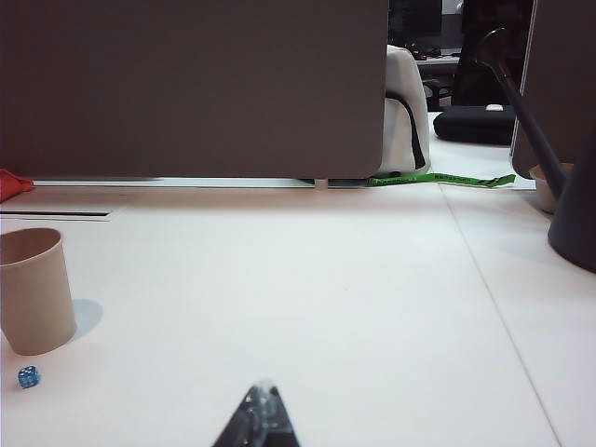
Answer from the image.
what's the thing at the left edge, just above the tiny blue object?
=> It's a beige cup.
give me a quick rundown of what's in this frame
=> A white tabletop with a beige cup and a small blue die-like object on the left, dark panels across the back, a green strap behind, and a dark tapered object on the right.
Figure out the depth difference between the surface at (493, 115) and the closer small bowl located at (549, 186)
=> 38.8 cm.
What's the camera depth reading for the surface at (480, 431)?
=> 28.0 cm.
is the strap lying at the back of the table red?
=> No, that strap is green.
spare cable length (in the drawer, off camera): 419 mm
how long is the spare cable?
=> The spare cable is 419 mm long.
I'd like the distance from the camera to the surface at (340, 178).
=> 70.5 cm.
